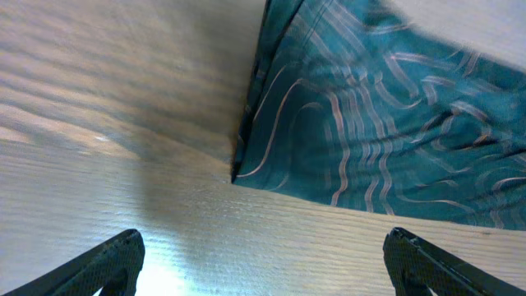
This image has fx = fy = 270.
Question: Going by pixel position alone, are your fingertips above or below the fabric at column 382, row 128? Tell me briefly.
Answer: In the picture, the fingertips are below the fabric at column 382, row 128.

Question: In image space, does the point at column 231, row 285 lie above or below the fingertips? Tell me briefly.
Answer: In the picture, the point at column 231, row 285 is below the fingertips.

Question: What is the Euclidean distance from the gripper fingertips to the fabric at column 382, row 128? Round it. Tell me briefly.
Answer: Measured from the fingertips, the fabric at column 382, row 128 is 15 cm away.

